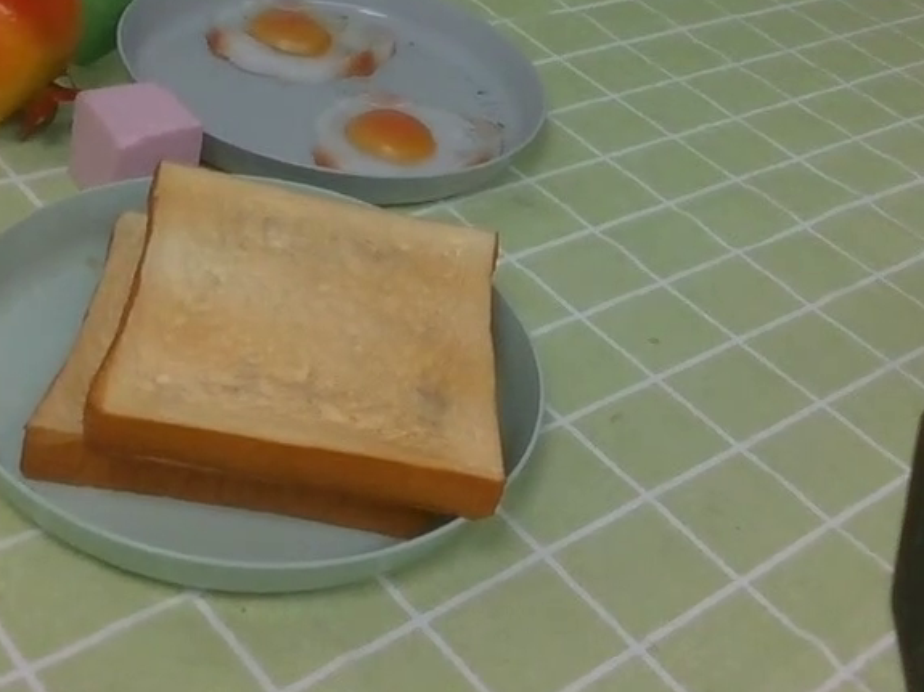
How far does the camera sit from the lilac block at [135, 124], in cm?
52.5 centimetres
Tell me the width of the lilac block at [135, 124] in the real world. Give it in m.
0.049 metres
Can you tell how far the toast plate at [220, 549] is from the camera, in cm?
41.2 centimetres
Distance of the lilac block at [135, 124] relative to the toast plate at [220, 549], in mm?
174 millimetres
